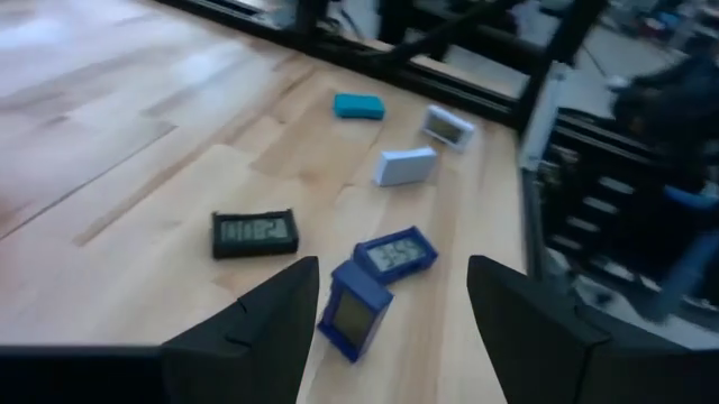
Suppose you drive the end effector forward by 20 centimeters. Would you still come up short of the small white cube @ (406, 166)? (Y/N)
Y
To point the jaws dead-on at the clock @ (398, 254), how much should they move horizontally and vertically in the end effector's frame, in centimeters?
The alignment correction needed for the clock @ (398, 254) in the tool frame is 1.7 centimeters right and 7.9 centimeters down.
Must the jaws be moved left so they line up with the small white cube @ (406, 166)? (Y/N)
N
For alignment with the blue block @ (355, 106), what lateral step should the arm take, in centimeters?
2.1 centimeters left, roughly.
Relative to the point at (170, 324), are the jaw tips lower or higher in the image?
In the image, the jaw tips appear higher than the point at (170, 324).
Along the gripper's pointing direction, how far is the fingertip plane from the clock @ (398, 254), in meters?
Something like 0.161 meters.
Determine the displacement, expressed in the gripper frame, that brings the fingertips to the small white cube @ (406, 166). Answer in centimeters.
It's 3.2 centimeters right, 3.1 centimeters down and 25.6 centimeters forward.
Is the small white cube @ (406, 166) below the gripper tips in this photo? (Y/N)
N.
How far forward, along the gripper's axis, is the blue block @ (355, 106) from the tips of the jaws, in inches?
About 14.4 inches.
